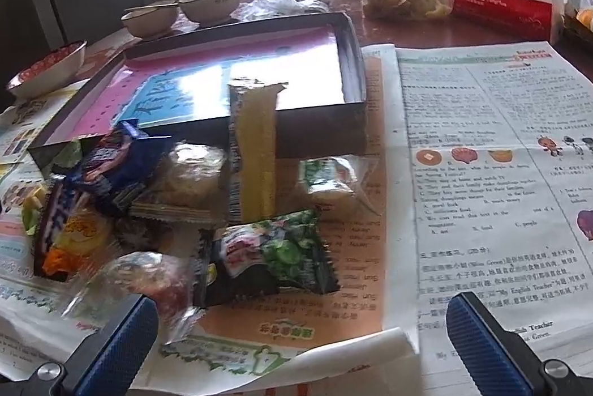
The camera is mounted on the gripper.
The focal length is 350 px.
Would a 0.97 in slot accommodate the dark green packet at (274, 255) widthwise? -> No.
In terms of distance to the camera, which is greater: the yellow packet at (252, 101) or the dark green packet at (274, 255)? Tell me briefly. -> The yellow packet lies farther out.
